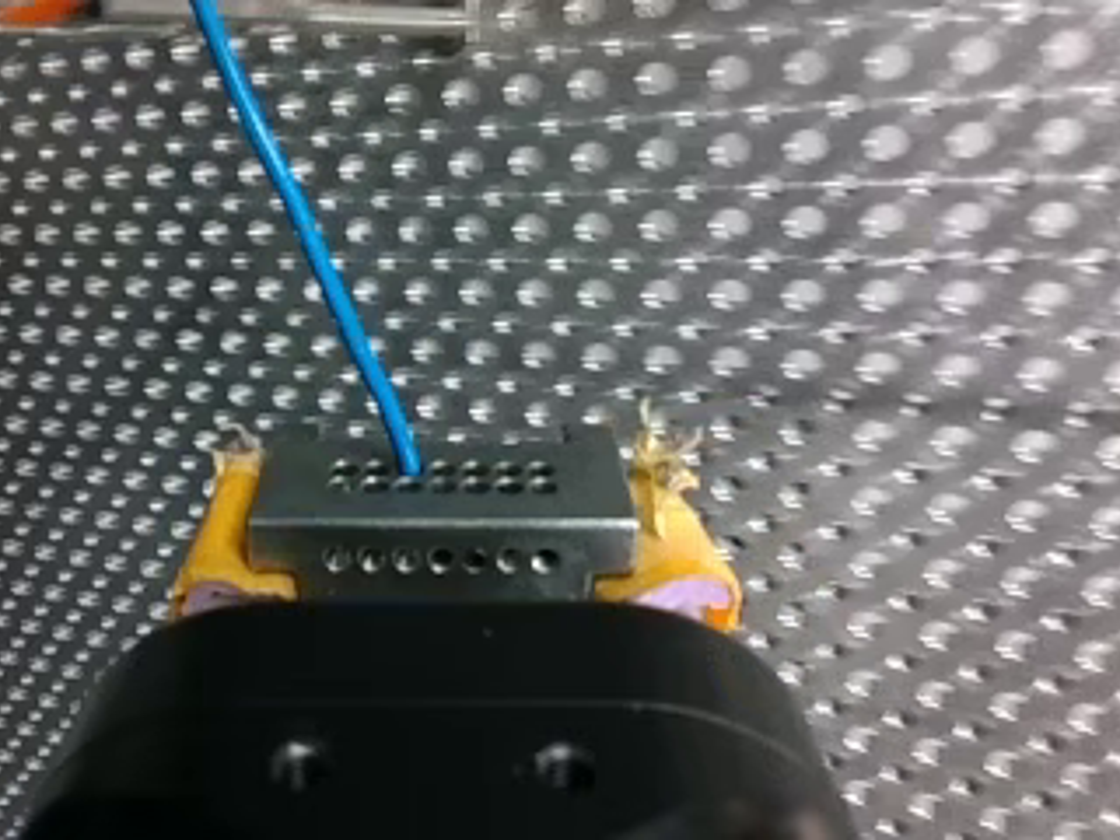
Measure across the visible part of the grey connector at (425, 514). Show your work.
True size ≈ 4.2 cm
Edge pixels: (253, 514), (631, 514)
Apparent size = 631 − 253 = 378 px
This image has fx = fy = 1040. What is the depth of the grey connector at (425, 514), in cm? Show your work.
Depth = focal length × true size ÷ apparent size = 1040 × 4.2 ÷ 378 = 11.6 cm
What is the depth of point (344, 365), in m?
0.371
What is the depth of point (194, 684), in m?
0.080
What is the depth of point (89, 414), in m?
0.433
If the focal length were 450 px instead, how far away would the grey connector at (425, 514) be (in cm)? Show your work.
Depth = focal length × true size ÷ apparent size = 450 × 4.2 ÷ 378 = 5.0 cm
